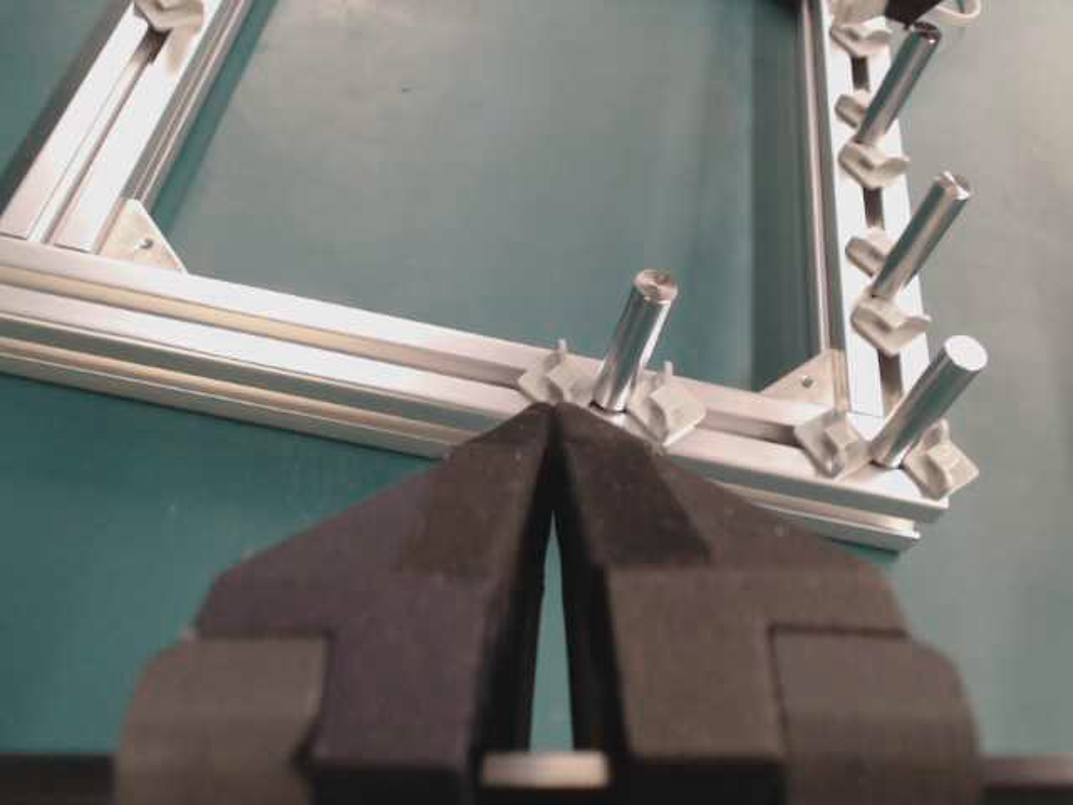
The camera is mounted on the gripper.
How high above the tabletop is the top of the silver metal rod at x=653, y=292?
8.1cm

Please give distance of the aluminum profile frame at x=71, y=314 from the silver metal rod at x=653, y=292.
16.8cm

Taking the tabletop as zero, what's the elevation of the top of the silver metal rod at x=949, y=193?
8.3cm

